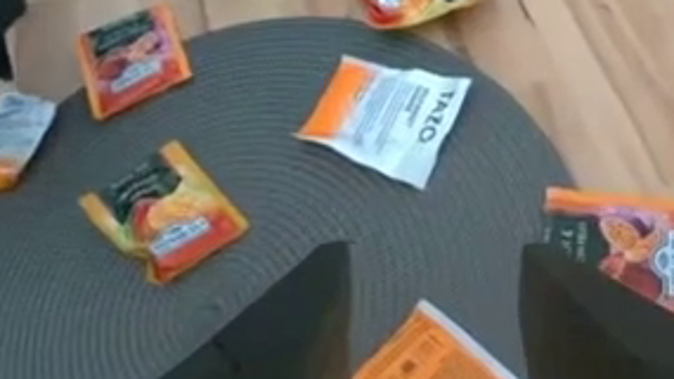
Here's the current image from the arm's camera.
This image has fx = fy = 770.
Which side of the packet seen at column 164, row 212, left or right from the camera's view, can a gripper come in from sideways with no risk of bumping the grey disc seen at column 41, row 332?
right

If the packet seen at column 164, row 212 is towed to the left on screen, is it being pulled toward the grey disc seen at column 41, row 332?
yes

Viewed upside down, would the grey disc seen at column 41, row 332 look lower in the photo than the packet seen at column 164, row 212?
no

